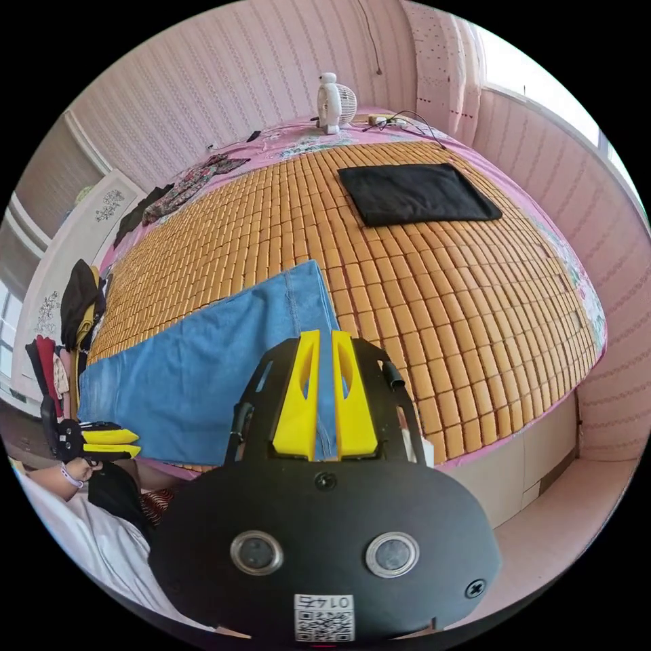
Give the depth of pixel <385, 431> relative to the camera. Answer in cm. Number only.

6.1

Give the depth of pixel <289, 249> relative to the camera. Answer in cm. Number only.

30.3

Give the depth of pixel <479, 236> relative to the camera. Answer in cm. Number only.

24.7

